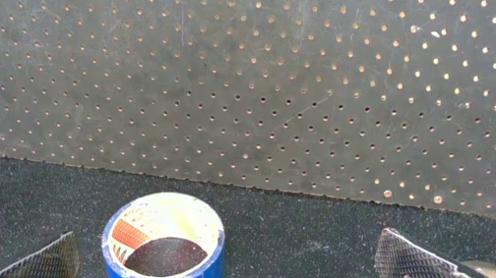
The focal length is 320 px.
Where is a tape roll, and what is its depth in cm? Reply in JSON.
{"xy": [165, 215], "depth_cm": 28.2}
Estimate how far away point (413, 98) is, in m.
0.31
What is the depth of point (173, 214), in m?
0.28
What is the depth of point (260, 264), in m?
0.28
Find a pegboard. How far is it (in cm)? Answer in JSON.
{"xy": [339, 80], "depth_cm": 31.3}
